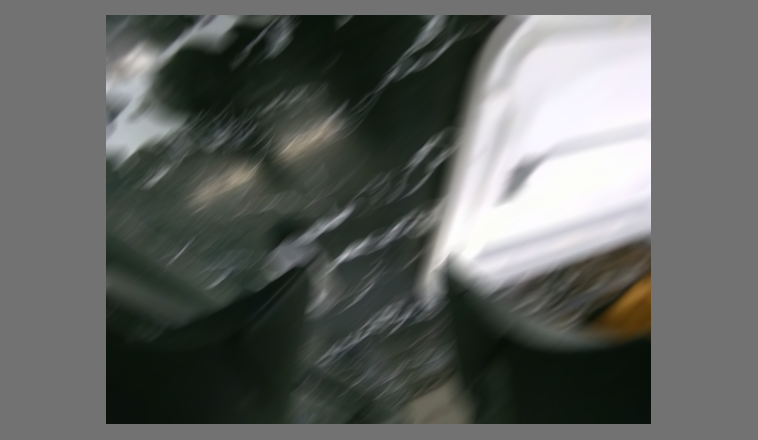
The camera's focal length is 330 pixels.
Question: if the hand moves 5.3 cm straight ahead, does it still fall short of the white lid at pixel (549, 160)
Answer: yes

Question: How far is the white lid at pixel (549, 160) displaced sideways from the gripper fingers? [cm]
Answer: 10.7 cm right

